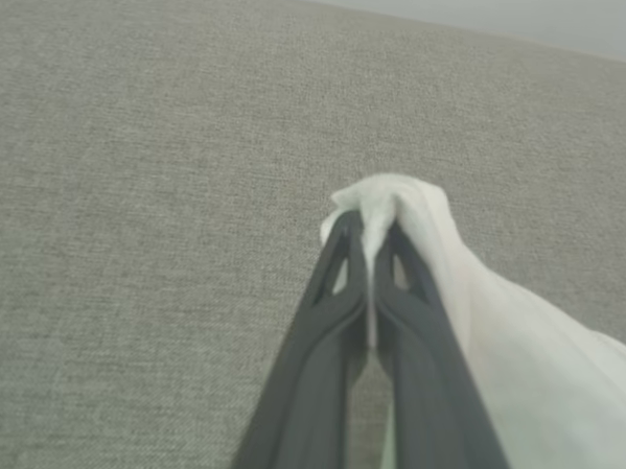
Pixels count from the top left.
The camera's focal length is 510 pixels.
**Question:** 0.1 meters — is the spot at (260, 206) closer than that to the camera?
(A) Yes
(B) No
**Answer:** (B) No

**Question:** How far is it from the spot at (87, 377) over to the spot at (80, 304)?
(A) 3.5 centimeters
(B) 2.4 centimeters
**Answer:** (B) 2.4 centimeters

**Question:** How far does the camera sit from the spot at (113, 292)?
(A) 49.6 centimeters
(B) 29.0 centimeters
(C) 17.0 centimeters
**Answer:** (C) 17.0 centimeters

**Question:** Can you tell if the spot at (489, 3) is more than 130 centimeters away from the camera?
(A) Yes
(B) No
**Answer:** (B) No

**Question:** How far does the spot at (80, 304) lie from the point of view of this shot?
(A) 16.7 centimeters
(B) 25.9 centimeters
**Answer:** (A) 16.7 centimeters

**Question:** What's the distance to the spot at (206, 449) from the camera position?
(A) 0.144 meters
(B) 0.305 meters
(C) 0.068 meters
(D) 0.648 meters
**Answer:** (A) 0.144 meters

